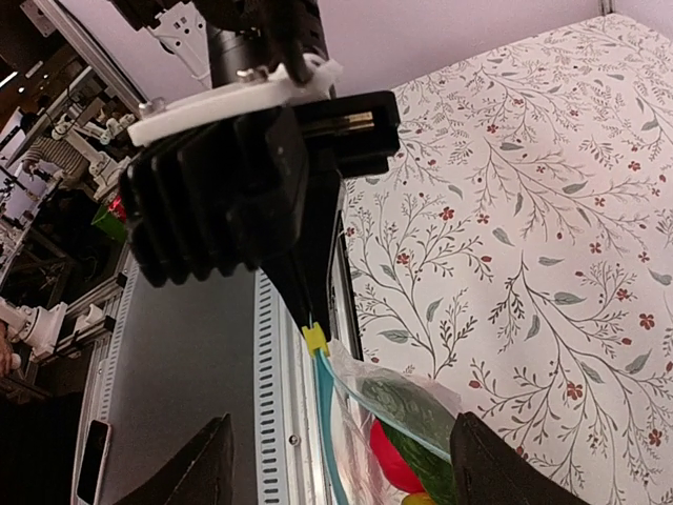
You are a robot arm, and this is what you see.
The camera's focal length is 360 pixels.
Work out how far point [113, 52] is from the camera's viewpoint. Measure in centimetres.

I'd say 53.3 cm.

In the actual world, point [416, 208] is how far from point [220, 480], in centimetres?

They're about 39.9 cm apart.

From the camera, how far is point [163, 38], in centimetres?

It's about 33.4 cm away.

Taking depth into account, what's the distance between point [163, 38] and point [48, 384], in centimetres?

Approximately 299.9 cm.

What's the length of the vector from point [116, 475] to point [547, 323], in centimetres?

That's roughly 61.0 cm.

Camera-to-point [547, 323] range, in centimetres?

28.7 cm, roughly.

